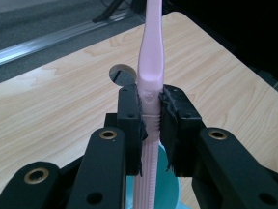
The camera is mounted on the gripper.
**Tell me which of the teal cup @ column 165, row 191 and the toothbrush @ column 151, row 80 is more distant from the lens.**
the teal cup

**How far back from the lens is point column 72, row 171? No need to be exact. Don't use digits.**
sixty-eight millimetres

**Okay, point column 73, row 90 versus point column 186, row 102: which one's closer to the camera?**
point column 186, row 102

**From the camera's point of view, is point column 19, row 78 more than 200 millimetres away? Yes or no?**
yes

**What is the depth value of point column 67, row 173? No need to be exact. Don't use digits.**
sixty-seven millimetres

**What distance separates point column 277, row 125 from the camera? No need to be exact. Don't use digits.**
three hundred ninety-seven millimetres

